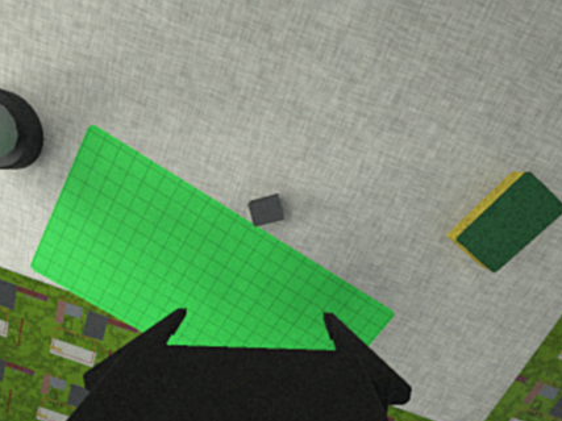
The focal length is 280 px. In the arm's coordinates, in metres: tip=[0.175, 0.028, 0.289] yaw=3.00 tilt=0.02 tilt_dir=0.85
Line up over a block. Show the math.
Block: pixel (266, 209)
Where the gripper would land: (265, 237)
Error right in the picture ≈ 0.001 m
Error up in the picture ≈ 0.040 m
Picture right, in the arm's axes = (cos(yaw), sin(yaw)) = (cos(3.00), sin(3.00)) = (-0.990, 0.141)
Picture up, in the arm's axes = (-sin(yaw), cos(yaw)) = (-0.141, -0.990)
Move = error right × picture right + error up × picture up = 0.001 × (-0.990, 0.141) + 0.040 × (-0.141, -0.990) = (-0.007, -0.039) m
New position = tip + move = (0.175, 0.028) + (-0.007, -0.039) = (0.168, -0.011) m
Distance to move = √((-0.007)² + (-0.039)²) = 0.040 m
Lined up already (within 0.02 m)? 0.040 ≥ 0.02, so no
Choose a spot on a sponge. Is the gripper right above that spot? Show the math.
Sponge: pixel (507, 220)
Where the gripper would land: (265, 237)
Error right in the picture ≈ 0.265 m
Error up in the picture ≈ 0.031 m
Picture right, in the arm's axes = (cos(yaw), sin(yaw)) = (cos(3.00), sin(3.00)) = (-0.990, 0.141)
Picture up, in the arm's axes = (-sin(yaw), cos(yaw)) = (-0.141, -0.990)
Move = error right × picture right + error up × picture up = 0.265 × (-0.990, 0.141) + 0.031 × (-0.141, -0.990) = (-0.267, 0.007) m
New position = tip + move = (0.175, 0.028) + (-0.267, 0.007) = (-0.092, 0.035) m
Distance to move = √((-0.267)² + 0.007²) = 0.267 m
Lined up (within 0.02 m)? 0.267 ≥ 0.02, so no
